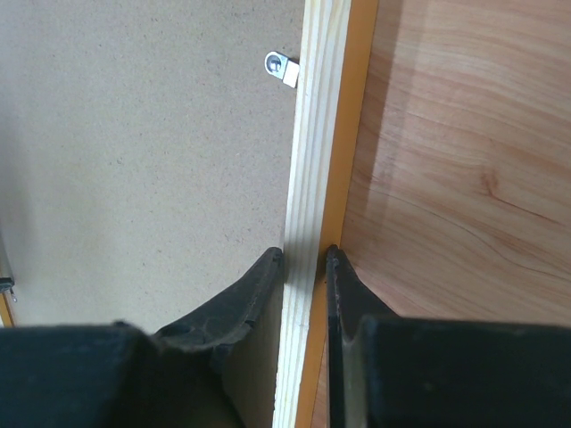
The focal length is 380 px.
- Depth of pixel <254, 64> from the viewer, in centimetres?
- 14.2 cm.
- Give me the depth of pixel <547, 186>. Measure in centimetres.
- 10.3 cm.
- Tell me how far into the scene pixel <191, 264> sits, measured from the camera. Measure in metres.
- 0.205 m.
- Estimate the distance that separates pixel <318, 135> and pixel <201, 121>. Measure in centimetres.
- 6.7 cm.
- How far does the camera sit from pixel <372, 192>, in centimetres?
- 13.5 cm.
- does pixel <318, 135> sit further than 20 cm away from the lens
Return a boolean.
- False
